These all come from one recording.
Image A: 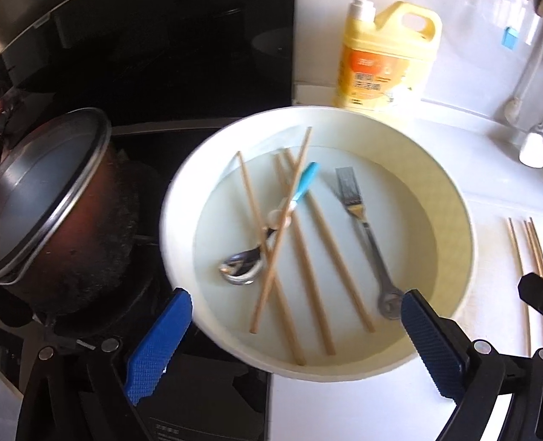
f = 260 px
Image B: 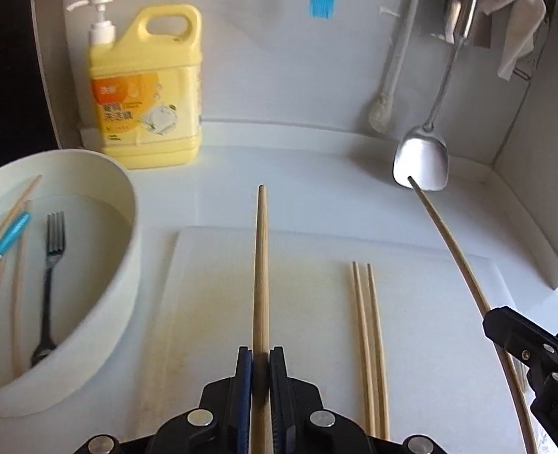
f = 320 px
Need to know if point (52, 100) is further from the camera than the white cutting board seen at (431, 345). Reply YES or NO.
YES
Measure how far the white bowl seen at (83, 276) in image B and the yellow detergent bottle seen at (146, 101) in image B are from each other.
About 0.215 meters apart.
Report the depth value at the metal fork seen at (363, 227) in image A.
0.261 meters, roughly.
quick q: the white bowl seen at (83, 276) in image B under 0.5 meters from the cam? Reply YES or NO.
YES
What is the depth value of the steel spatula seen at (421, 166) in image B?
0.429 meters.
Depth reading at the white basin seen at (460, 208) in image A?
About 0.210 meters from the camera.
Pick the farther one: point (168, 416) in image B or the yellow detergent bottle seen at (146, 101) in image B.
The yellow detergent bottle seen at (146, 101) in image B.
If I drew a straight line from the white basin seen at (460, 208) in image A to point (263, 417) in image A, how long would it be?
Roughly 0.273 meters in a straight line.
